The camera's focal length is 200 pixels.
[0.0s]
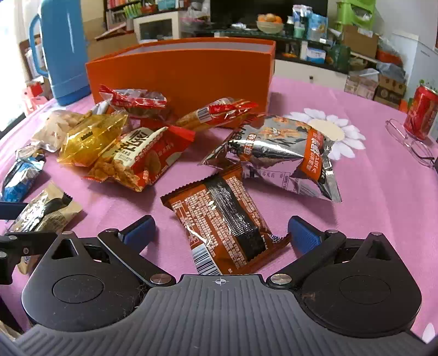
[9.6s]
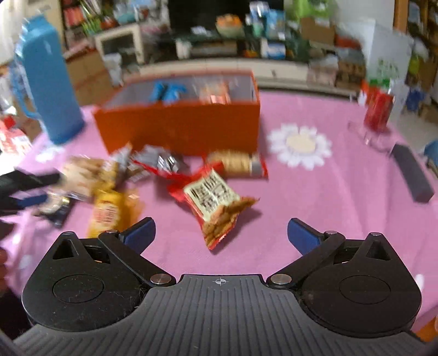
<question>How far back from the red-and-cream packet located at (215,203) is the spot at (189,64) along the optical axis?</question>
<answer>1.175 m</answer>
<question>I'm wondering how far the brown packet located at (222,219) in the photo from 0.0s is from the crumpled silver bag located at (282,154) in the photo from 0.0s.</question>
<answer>0.067 m</answer>
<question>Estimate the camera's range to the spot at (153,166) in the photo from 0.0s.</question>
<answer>0.185 m</answer>
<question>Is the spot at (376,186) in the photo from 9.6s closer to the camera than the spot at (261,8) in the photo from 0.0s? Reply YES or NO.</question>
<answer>YES</answer>
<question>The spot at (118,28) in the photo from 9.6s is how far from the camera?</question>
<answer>1.256 m</answer>
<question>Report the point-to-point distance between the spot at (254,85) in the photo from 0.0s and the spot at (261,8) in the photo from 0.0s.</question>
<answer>1.668 m</answer>
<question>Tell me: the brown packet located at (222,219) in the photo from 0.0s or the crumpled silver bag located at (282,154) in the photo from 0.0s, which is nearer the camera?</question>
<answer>the brown packet</answer>
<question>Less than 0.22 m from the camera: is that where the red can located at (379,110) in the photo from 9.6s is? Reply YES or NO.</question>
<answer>NO</answer>
